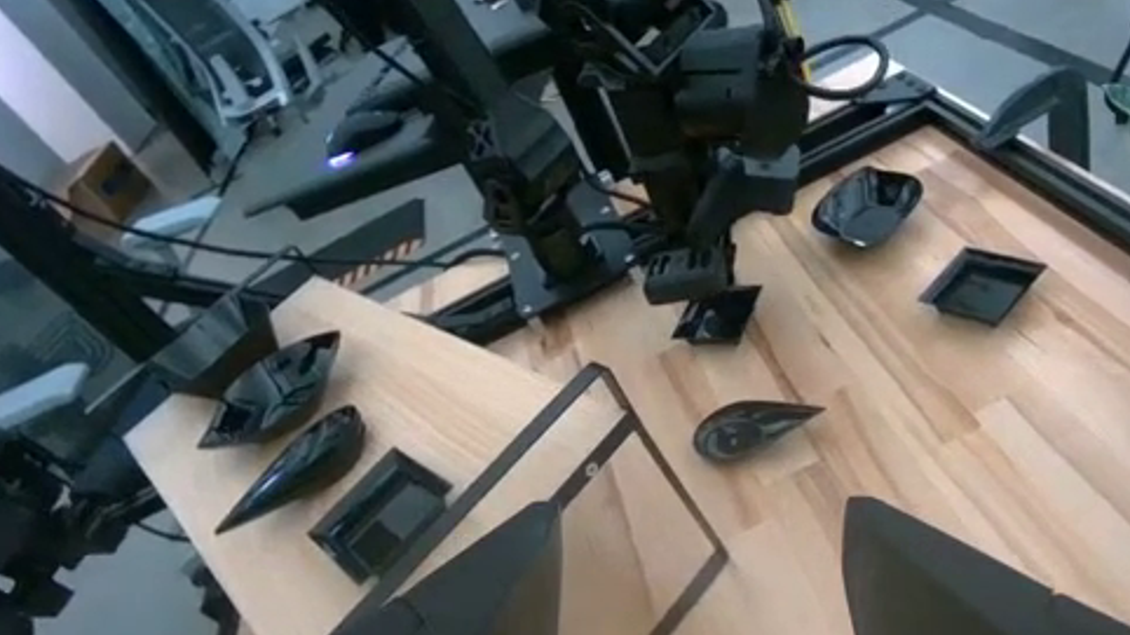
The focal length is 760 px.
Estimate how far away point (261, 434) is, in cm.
47.0
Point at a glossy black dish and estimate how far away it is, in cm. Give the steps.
Pixel: (275, 397)
Endpoints: (203, 437), (334, 360)
Apparent size = √((334 - 203)² + (437 - 360)²) = 152 px
Real size ≈ 9.7 cm
Distance = focal length · real size / apparent size = 760 · 9.7 / 152 = 48.5 cm
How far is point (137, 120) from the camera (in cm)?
404.6
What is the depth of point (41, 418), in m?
1.26
